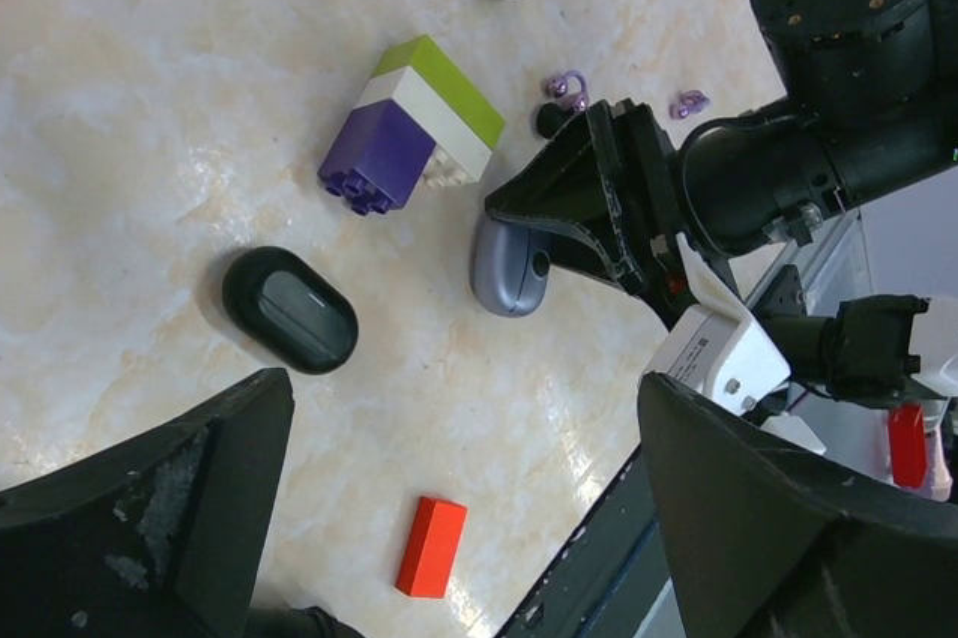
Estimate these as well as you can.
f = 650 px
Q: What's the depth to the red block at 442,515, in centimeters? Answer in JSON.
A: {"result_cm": 34.8}
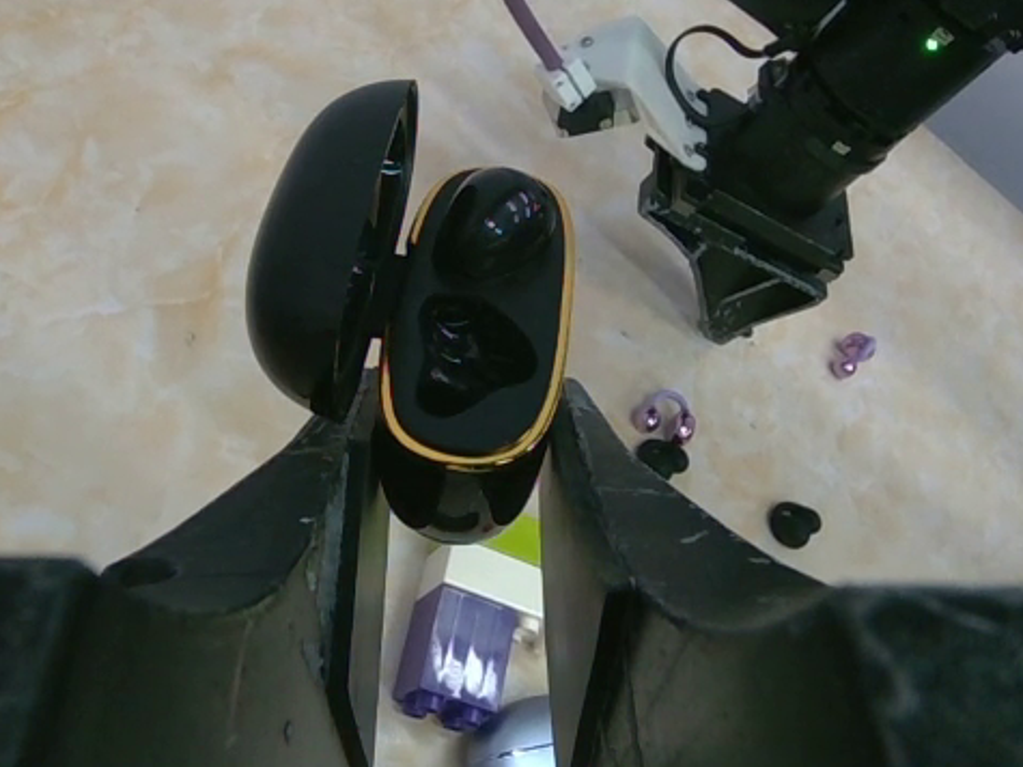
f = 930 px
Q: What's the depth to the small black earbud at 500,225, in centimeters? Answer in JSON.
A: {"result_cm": 12.1}
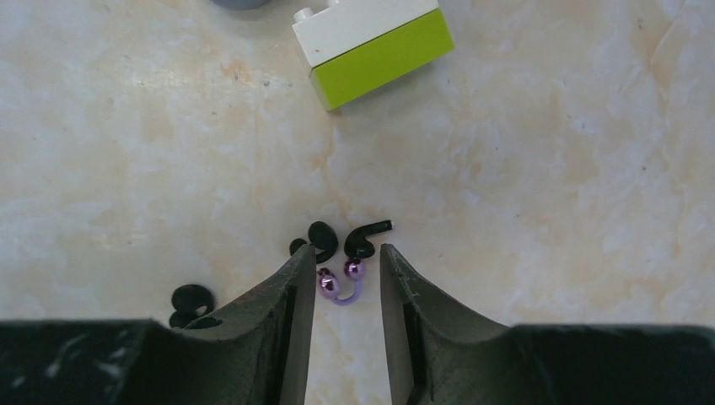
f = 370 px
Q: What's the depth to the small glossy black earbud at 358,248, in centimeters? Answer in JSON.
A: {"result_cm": 20.6}
